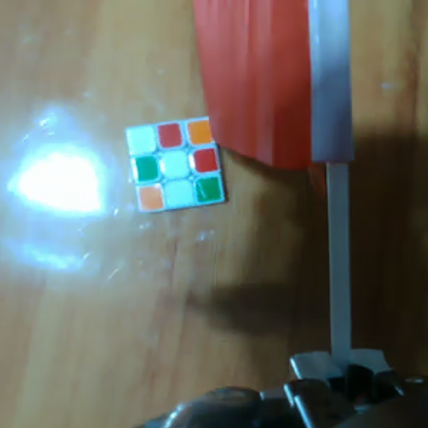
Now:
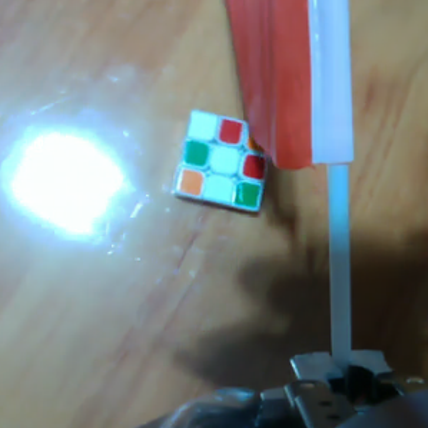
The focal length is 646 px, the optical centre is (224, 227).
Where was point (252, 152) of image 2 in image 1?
[200, 147]
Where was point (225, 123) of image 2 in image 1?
[162, 129]
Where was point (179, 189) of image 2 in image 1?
[142, 208]
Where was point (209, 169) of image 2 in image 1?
[163, 178]
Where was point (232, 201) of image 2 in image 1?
[196, 200]
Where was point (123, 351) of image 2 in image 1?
[150, 372]
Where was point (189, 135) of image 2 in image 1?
[132, 152]
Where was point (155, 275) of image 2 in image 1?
[152, 291]
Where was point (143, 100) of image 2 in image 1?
[78, 131]
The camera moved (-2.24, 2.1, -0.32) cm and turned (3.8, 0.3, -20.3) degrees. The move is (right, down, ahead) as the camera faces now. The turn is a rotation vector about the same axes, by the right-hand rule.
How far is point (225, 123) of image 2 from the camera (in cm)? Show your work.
In image 1: (162, 129)
Lens distortion: small
Without the rotation = (162, 129) rotated by (-3.8, -0.3, 20.3) degrees = (189, 156)
Parallax in x = 189 − 225 = -36 px
Pixels from centre = 189 − 224 = -35 px
Depth = (focal length × move right − pixels from centre × move ahead) / parallax = (646 × (-2.24) − (-35) × (-0.32)) / (-36) = (-1447.04 − 11.2) / (-36) = -1458.24 / (-36) = 40.5 cm
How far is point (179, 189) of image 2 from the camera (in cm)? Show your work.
In image 1: (142, 208)
Lens distortion: small
Without the rotation = (142, 208) rotated by (-3.8, -0.3, 20.3) degrees = (143, 222)
Parallax in x = 143 − 179 = -36 px
Pixels from centre = 143 − 224 = -81 px
Depth = (focal length × move right − pixels from centre × move ahead) / parallax = (646 × (-2.24) − (-81) × (-0.32)) / (-36) = (-1447.04 − 25.92) / (-36) = -1472.96 / (-36) = 40.9 cm
